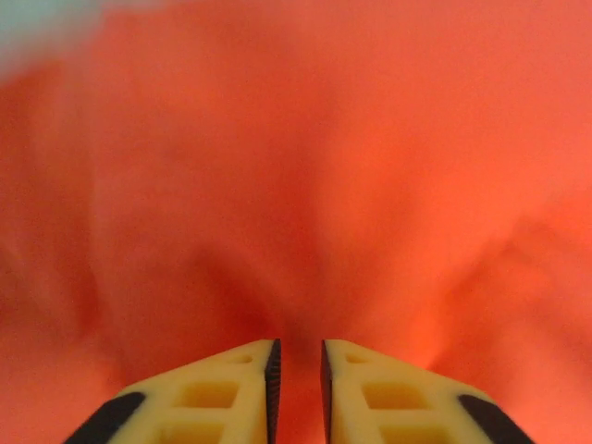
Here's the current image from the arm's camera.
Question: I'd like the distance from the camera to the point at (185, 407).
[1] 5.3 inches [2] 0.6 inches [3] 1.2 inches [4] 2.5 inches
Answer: 4

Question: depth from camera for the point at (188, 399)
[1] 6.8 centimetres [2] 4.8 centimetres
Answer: 1

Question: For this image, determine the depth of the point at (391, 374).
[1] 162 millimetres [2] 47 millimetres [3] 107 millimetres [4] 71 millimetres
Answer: 4

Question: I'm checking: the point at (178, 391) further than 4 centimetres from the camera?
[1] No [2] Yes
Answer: 2

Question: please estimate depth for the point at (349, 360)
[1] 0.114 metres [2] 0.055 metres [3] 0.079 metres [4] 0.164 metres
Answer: 3

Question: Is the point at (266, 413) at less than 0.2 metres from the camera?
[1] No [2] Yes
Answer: 2

